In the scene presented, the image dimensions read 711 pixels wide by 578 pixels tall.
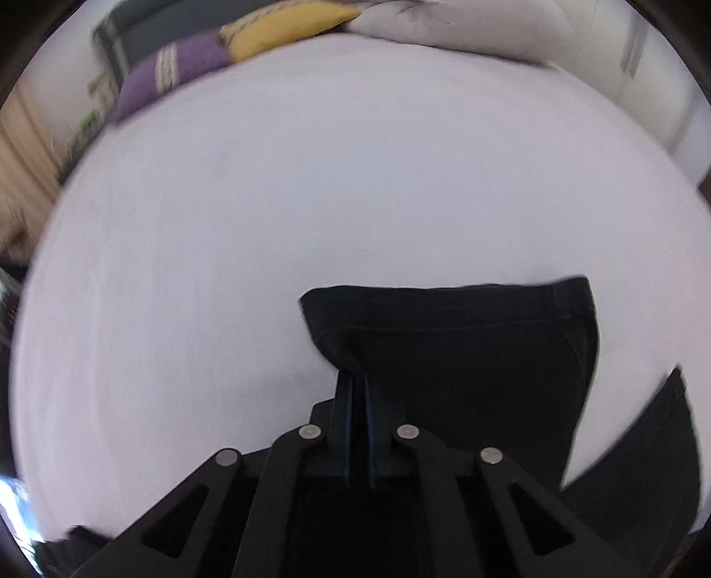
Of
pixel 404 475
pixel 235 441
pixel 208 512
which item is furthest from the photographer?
pixel 235 441

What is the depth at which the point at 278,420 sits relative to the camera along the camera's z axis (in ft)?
0.466

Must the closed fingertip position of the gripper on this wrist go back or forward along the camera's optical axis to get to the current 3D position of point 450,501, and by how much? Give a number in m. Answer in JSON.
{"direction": "back", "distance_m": 0.078}

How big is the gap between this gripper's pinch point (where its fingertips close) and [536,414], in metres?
0.129

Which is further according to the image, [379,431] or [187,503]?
[379,431]

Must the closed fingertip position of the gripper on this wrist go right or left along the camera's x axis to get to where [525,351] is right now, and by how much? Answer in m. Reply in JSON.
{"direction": "right", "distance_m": 0.112}

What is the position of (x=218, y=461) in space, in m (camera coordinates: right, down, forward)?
(-0.040, 0.045, 0.063)

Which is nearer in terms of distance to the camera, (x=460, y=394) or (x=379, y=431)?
(x=379, y=431)

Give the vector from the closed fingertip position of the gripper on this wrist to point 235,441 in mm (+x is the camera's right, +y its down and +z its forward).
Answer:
(-72, 44, 8)

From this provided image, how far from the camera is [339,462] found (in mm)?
76

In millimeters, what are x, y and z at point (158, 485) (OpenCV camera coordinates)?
(-140, 127, 124)

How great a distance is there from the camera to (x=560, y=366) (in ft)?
0.499

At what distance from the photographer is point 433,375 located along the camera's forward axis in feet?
0.506

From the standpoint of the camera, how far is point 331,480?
2.76 inches

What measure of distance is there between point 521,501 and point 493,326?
128 mm

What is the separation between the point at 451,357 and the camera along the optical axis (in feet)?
0.518

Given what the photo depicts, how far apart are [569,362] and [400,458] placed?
160mm

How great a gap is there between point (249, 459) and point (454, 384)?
0.124 m

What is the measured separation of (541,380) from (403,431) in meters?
0.130

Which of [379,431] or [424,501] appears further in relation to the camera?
[379,431]

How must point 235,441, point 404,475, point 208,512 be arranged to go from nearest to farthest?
point 208,512 < point 404,475 < point 235,441

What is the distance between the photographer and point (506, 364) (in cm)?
15.6

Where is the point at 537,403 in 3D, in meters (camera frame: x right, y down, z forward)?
(0.123, 0.066, 0.149)

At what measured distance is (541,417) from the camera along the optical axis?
0.147 metres

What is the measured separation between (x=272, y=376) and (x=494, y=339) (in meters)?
0.140

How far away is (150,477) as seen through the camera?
0.413ft
